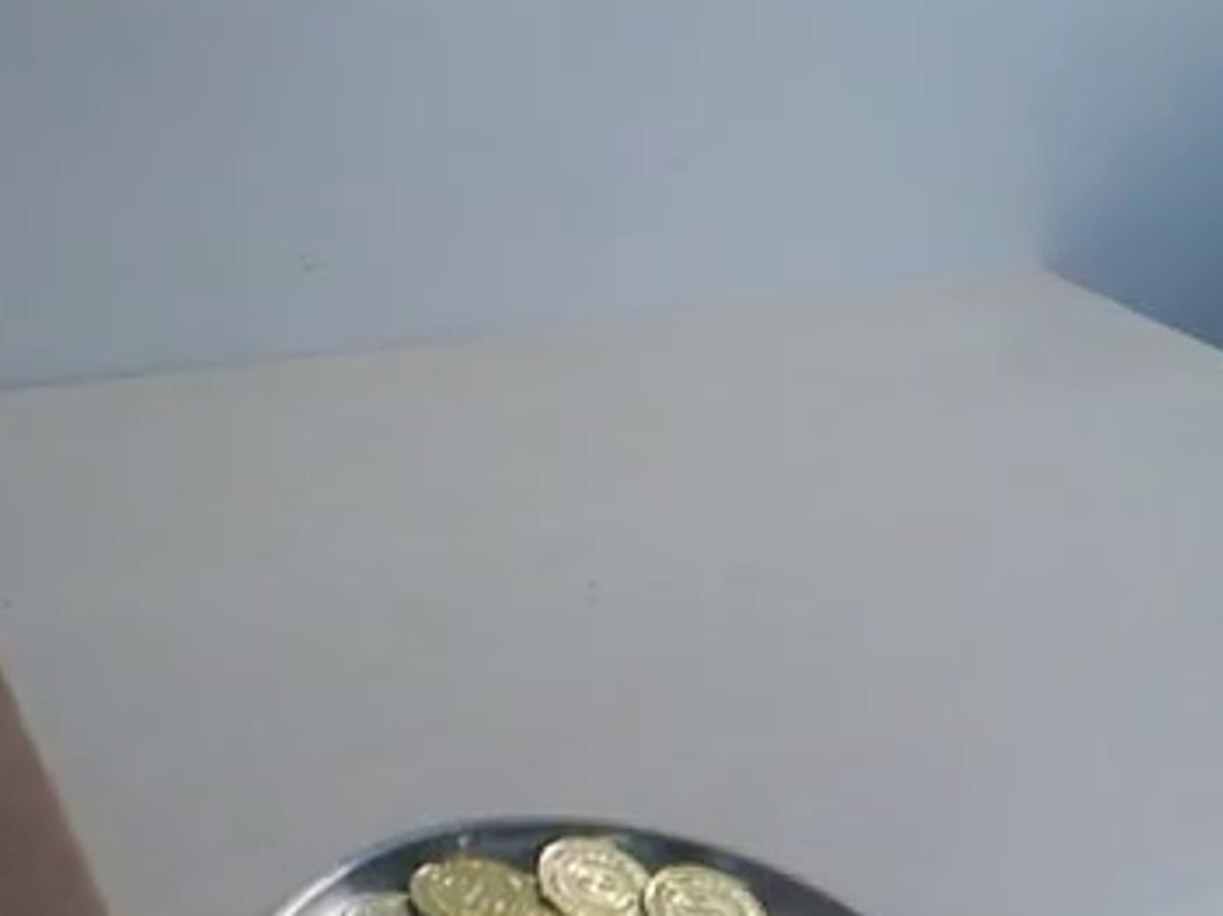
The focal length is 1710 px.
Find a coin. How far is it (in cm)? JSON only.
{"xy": [587, 875], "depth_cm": 47.6}
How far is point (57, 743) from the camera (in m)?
0.51
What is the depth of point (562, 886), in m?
0.47
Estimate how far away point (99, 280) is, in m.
0.71
